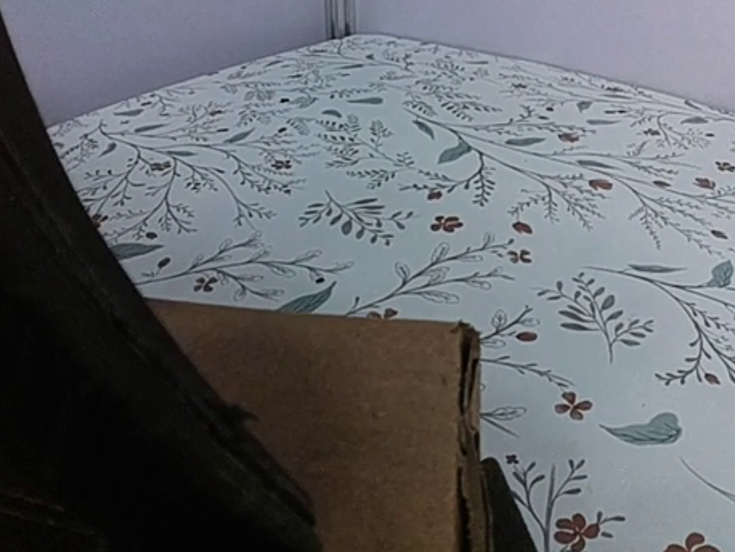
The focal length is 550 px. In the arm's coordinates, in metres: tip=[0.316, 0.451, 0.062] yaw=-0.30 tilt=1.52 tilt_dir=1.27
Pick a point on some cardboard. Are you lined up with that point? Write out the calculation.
Cardboard: at (363, 406)
Going straight down, the gripper lands at: (456, 480)
Error right in the picture: about -0.012 m
Error up in the picture: about -0.012 m (as if seen from straight overhead; perspective puts the point's pixel above the landing spot)
Picture right, in the arm's axes = (cos(yaw), sin(yaw)) = (cos(-0.30), sin(-0.30)) = (0.955, -0.296)
Picture up, in the arm's axes = (-sin(yaw), cos(yaw)) = (0.296, 0.955)
Move = error right * picture right + error up * picture up = -0.012 * (0.955, -0.296) + (-0.012) * (0.296, 0.955) = (-0.015, -0.008) m
Goal = tip + move = (0.316, 0.451) + (-0.015, -0.008) = (0.301, 0.443) m
Distance to move = sqrt((-0.015)^2 + (-0.008)^2) = 0.017 m
Lined up (within 0.02 m)? 0.017 < 0.02, so yes
